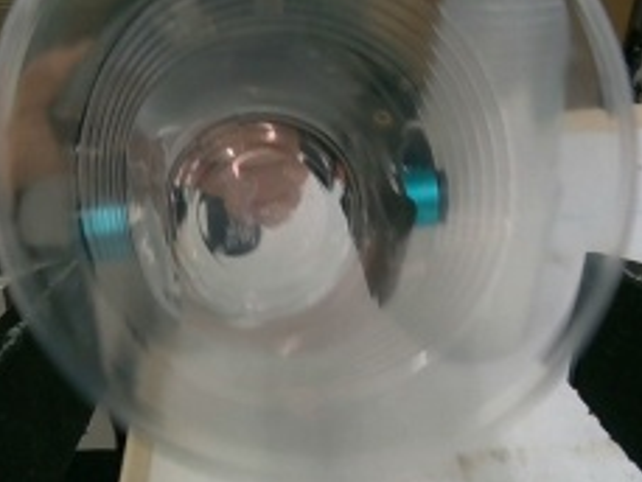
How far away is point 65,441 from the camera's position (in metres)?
0.081

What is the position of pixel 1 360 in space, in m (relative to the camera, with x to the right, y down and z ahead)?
(-0.038, 0.014, 0.068)

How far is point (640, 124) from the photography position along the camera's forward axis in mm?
565

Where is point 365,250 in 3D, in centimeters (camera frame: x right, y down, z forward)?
(1.1, 0.3, 15.4)

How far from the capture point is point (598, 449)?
0.907 feet

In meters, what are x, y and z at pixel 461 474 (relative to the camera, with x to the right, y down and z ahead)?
(0.061, 0.102, 0.267)

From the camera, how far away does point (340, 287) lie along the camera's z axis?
0.153m

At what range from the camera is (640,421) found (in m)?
0.077

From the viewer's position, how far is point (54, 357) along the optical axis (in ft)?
0.254

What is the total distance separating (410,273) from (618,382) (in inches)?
2.60

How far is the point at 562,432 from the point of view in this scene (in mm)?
284

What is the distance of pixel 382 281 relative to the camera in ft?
0.489

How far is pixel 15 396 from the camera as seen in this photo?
7.0cm
